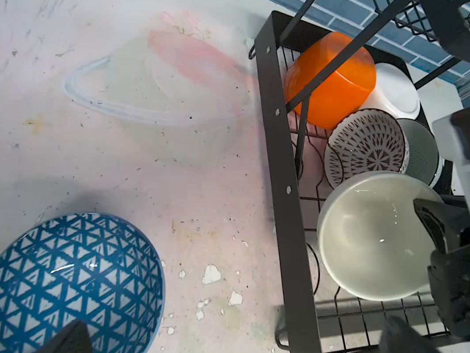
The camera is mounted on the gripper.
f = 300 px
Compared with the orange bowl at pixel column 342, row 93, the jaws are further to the left in the image.
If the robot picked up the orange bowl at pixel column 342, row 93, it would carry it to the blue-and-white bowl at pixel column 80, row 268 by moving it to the left in the frame.
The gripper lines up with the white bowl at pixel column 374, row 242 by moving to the right.
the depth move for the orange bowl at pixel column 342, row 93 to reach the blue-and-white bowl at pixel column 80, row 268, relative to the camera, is closer
